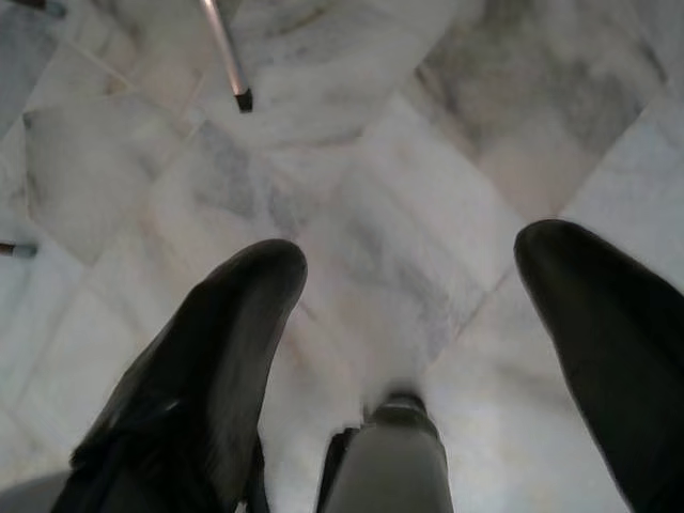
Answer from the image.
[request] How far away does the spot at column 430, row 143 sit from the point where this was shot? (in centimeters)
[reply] Around 66.8 cm.
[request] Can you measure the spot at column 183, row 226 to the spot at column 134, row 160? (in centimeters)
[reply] Around 17.3 cm.
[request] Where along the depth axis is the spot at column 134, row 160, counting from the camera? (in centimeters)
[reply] Around 78.9 cm.
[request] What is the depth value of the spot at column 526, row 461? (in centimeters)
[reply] Around 60.4 cm.
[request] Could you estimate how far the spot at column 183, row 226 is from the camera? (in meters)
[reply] Around 0.738 m.
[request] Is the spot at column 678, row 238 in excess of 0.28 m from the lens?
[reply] Yes.
